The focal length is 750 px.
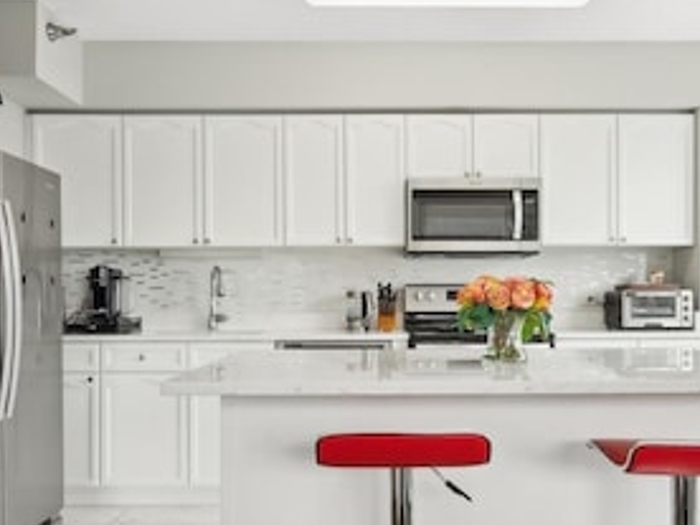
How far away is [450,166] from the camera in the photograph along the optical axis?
15.5 ft

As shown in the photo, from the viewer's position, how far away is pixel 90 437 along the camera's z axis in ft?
14.1

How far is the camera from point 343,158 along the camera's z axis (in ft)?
15.5

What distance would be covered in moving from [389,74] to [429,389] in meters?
3.09

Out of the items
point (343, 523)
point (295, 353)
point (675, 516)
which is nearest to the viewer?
point (675, 516)

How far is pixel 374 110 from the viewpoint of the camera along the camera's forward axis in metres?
4.76

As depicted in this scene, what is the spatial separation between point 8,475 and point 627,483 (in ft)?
8.71

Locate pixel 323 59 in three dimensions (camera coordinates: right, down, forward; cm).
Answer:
(-15, -122, 469)

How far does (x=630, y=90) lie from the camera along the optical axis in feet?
15.3

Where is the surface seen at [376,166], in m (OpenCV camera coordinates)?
(0.17, -0.59, 4.72)

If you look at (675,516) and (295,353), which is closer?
(675,516)

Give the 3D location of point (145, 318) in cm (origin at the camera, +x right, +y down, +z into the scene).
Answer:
(-134, 38, 500)

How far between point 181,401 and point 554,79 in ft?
9.77

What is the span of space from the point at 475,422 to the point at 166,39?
11.2 feet

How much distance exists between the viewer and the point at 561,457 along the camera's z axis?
7.14 ft

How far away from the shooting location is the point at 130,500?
14.1 feet

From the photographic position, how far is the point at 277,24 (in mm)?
4403

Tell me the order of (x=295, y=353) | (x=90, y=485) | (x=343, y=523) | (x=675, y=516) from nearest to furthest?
(x=675, y=516) < (x=343, y=523) < (x=295, y=353) < (x=90, y=485)

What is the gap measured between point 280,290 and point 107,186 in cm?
124

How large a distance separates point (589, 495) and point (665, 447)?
21.8 inches

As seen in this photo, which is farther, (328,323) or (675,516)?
(328,323)

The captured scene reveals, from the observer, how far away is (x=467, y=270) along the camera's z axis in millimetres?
4921

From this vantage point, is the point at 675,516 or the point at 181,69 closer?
the point at 675,516
